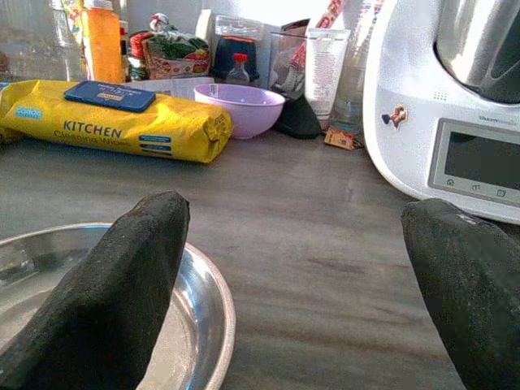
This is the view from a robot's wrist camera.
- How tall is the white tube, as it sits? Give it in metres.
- 0.158 metres
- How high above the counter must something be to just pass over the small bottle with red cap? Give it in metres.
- 0.104 metres
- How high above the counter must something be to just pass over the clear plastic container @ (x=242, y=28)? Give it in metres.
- 0.157 metres
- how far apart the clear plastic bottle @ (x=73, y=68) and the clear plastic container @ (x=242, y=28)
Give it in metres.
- 0.331 metres
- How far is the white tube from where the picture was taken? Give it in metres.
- 0.539 metres
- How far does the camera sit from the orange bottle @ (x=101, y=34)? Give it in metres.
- 0.471 metres
